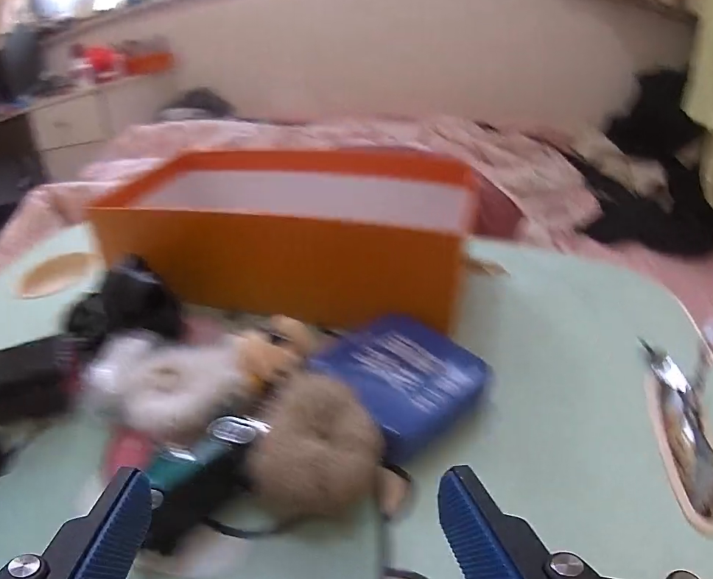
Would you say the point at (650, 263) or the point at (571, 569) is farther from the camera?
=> point at (650, 263)
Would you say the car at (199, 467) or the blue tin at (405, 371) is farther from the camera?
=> blue tin
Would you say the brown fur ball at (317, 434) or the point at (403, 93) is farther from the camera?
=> point at (403, 93)
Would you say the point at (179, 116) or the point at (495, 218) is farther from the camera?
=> point at (179, 116)
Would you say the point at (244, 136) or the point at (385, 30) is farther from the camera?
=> point at (385, 30)
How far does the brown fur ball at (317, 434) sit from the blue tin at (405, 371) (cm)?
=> 5.5
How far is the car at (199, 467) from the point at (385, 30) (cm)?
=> 146.0
